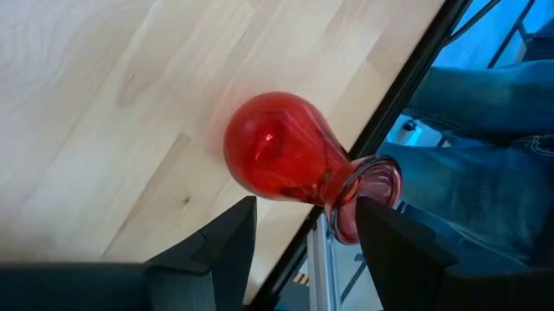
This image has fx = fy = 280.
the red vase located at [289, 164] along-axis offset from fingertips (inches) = 1.3
